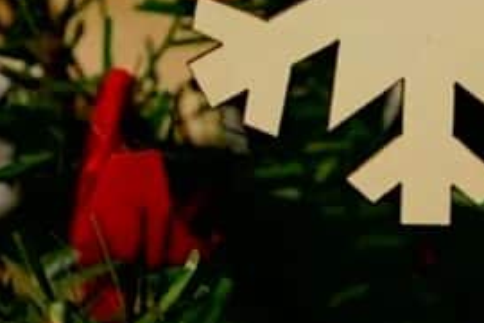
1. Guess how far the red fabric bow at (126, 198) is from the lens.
44.5 centimeters
